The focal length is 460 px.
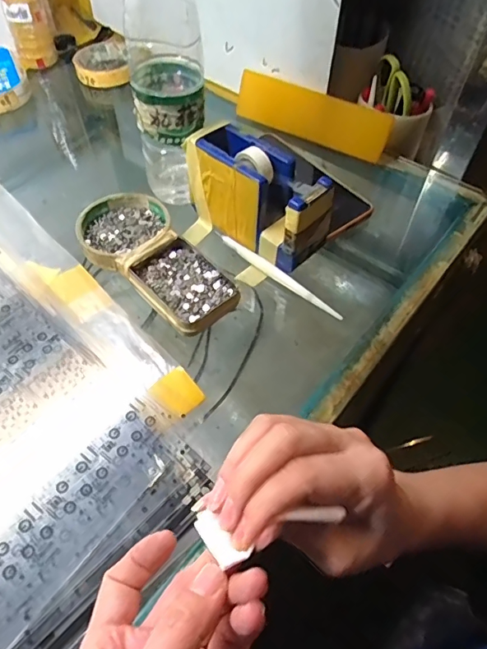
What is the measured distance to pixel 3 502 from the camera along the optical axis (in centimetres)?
28.5

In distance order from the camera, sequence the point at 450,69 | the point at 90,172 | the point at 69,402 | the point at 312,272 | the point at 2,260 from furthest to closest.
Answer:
the point at 90,172 > the point at 312,272 > the point at 450,69 > the point at 2,260 > the point at 69,402

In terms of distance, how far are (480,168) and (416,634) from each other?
0.583 metres

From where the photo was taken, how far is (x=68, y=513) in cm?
28.3

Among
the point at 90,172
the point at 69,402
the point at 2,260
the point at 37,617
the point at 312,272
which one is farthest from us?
the point at 90,172

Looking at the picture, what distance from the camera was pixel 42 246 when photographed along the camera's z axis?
41.9 centimetres

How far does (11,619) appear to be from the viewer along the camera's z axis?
25.4 cm

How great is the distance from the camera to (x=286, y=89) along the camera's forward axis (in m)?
0.529

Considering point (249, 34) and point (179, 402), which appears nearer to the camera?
point (179, 402)

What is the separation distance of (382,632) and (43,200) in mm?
725

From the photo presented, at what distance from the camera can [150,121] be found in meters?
0.395

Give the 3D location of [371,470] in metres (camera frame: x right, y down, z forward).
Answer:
(0.061, 0.069, 0.220)

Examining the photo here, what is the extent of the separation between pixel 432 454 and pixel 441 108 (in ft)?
2.866

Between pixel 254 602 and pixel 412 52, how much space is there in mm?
606

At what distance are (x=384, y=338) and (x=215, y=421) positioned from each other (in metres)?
0.220

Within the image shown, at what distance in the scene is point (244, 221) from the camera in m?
0.413

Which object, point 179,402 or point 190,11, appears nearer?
point 179,402

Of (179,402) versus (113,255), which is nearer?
(179,402)

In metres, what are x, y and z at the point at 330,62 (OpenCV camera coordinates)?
(0.092, -0.278, 0.490)

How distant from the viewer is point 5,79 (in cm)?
57.5

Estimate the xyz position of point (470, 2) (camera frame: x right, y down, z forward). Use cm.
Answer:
(23.2, -33.0, 47.3)

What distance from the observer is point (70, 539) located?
0.904ft

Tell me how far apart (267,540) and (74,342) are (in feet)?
0.721
